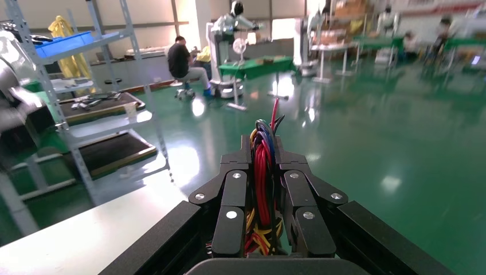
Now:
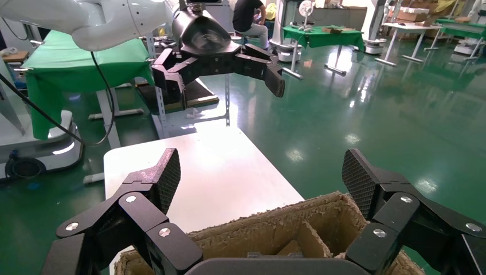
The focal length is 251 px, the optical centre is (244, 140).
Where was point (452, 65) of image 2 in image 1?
[378, 73]
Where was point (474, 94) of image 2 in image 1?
[402, 93]
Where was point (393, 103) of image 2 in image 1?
[337, 116]
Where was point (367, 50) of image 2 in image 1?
[303, 73]
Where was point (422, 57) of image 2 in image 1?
[351, 71]
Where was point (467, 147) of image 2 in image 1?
[411, 142]
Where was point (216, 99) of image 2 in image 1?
[154, 151]
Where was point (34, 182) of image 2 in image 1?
out of view
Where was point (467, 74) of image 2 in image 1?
[392, 78]
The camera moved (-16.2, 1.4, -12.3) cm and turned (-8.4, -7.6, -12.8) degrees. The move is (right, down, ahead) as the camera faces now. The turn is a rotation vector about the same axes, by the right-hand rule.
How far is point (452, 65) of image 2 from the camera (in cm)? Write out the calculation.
In image 1: (378, 73)
Lens distortion: small
Corrected for the turn = (378, 73) rotated by (8.4, 7.6, 12.8) degrees = (450, 64)
Shift in x = 450 − 452 = -2 px, too small to triangulate
Depth by eye ≈ 482.8 cm
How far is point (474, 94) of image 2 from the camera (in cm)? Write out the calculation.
In image 1: (402, 93)
Lens distortion: small
Corrected for the turn = (402, 93) rotated by (8.4, 7.6, 12.8) degrees = (471, 93)
Shift in x = 471 − 474 = -3 px, too small to triangulate
Depth by eye ≈ 361.4 cm
